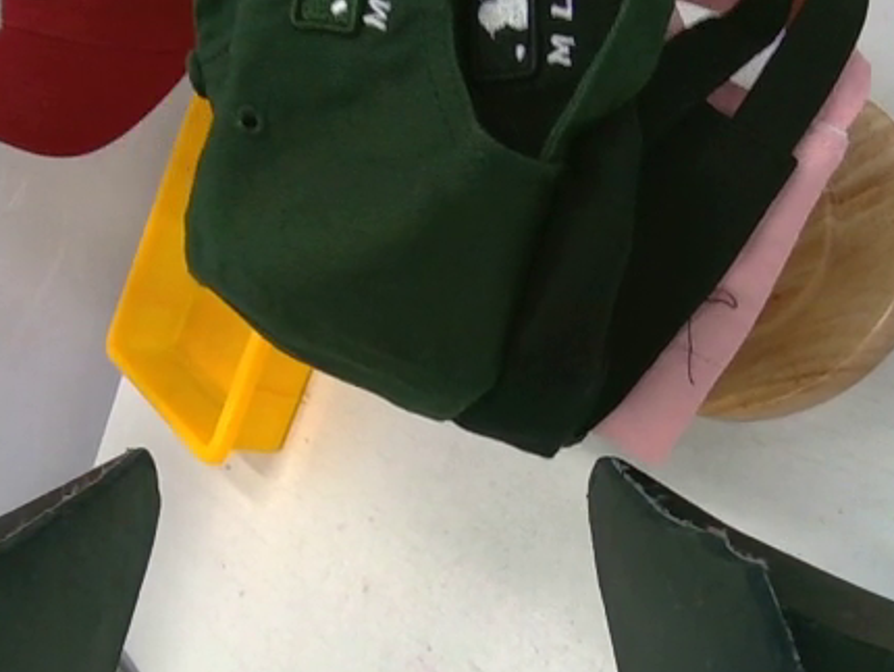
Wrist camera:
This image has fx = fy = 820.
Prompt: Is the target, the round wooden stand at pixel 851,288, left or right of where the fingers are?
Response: Right

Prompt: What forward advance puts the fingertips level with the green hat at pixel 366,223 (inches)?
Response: 2.7 in

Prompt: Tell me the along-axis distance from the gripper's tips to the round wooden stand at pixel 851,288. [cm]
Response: 15.1 cm

